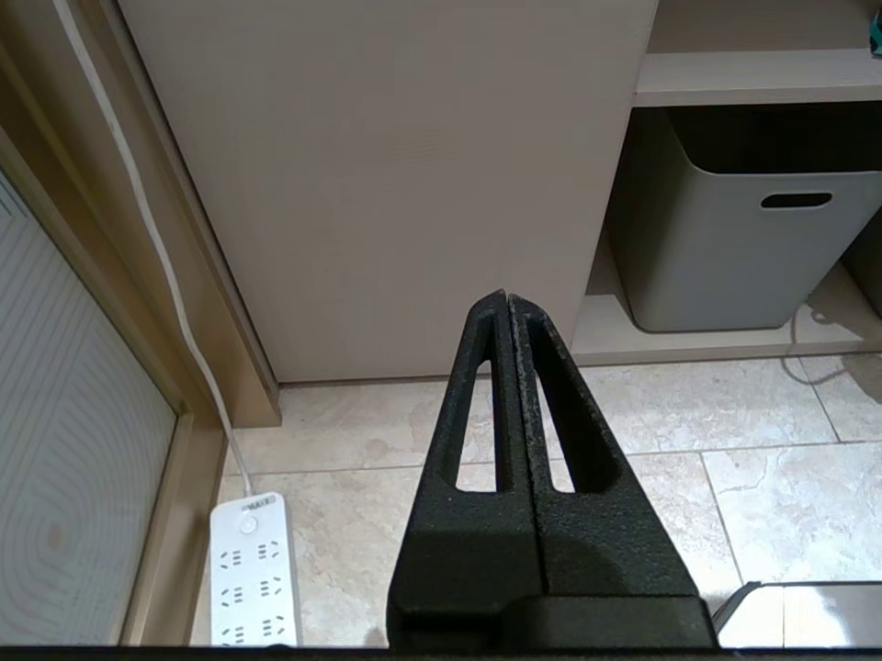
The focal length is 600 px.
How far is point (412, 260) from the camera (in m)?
0.66
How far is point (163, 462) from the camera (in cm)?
64.6
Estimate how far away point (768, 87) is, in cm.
54.1
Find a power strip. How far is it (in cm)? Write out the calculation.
Pixel: (253, 558)
Endpoints: (210, 573), (293, 569)
Apparent size = sqrt((293 - 210)^2 + (573 - 569)^2) = 83 px
True size ≈ 9.5 cm
Distance from the camera = focal length * true size / apparent size = 600 * 9.5 / 83 = 68.7 cm
